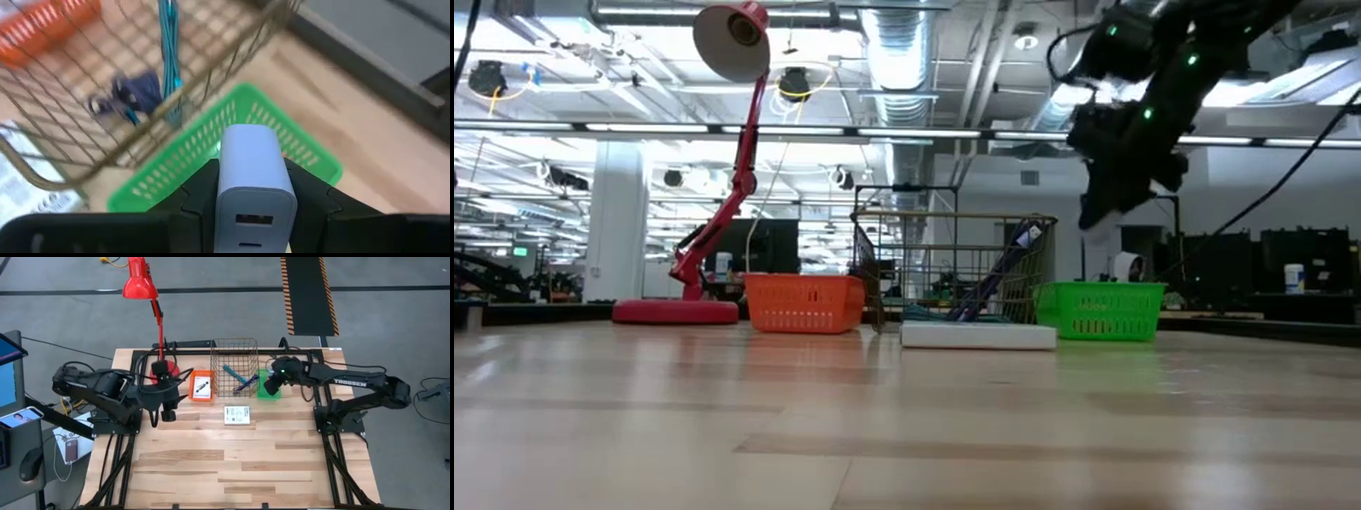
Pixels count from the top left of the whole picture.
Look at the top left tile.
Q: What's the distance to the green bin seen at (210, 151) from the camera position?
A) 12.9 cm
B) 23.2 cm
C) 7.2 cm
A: B
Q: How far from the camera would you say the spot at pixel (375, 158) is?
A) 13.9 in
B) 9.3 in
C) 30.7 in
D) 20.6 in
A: B
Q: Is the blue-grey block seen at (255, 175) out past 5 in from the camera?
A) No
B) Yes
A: A
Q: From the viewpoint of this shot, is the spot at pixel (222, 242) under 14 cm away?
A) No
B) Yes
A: B
